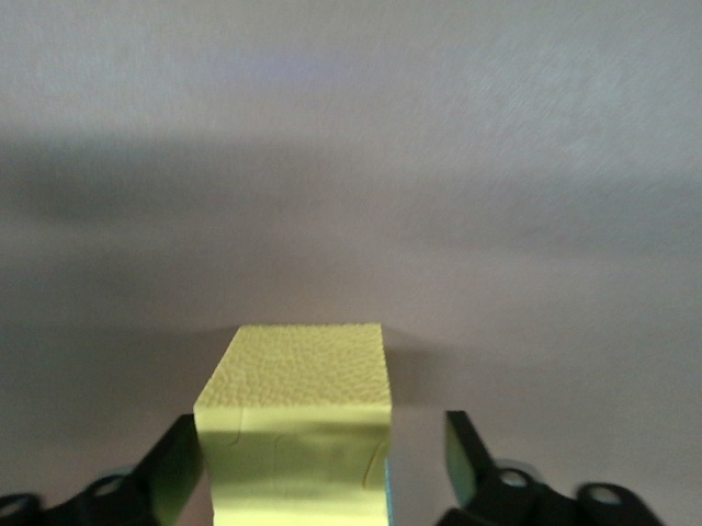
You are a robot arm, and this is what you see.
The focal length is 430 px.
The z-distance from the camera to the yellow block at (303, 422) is 12.3 cm.
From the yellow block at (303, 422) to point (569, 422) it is 14.1 cm.
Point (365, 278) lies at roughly 17.8 cm from the camera.
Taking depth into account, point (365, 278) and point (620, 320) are 11.2 cm apart.
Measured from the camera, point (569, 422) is 19.8 cm away.
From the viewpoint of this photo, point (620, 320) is 18.3 cm away.
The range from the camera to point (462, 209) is 16.9 cm.
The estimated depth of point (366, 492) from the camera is 12.9 cm.
